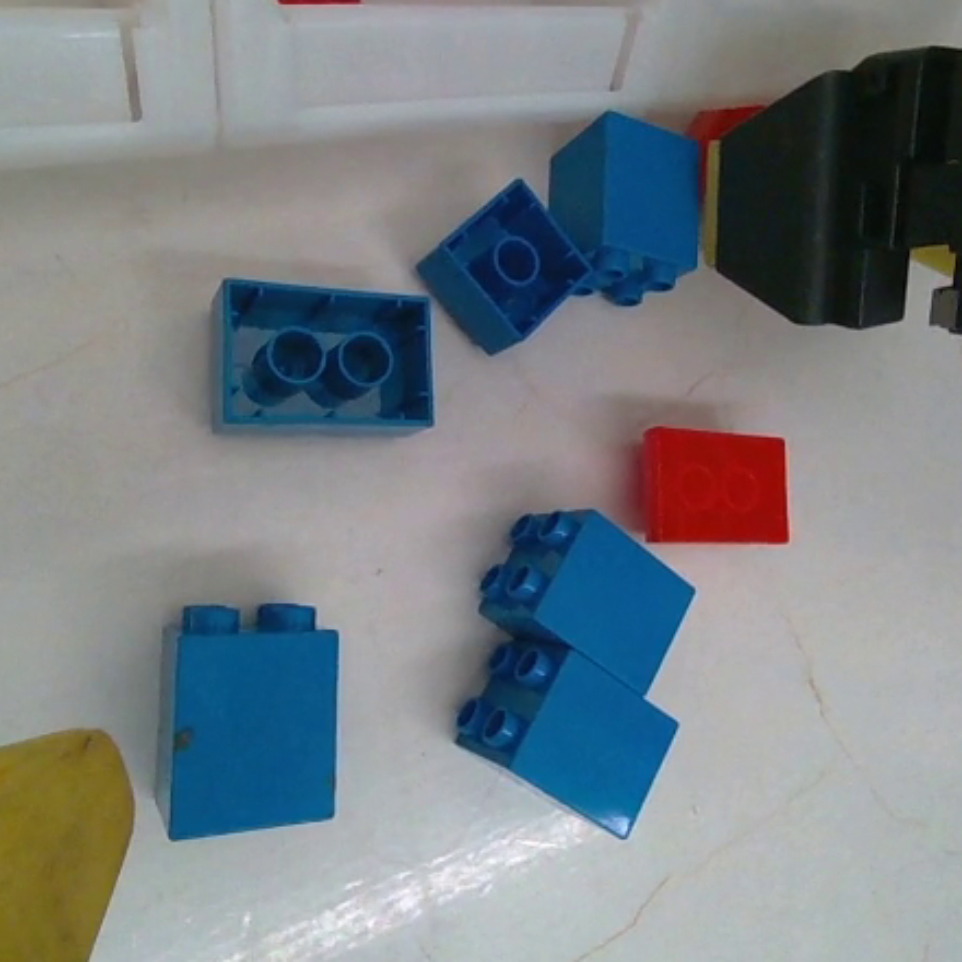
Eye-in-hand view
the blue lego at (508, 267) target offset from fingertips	Left: 0 in, then up: 1 in, then forward: 6 in
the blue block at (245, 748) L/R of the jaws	Left
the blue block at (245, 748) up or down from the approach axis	Down
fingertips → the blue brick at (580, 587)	5 in
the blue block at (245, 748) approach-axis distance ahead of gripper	2 in
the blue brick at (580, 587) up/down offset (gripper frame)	Down: 2 in
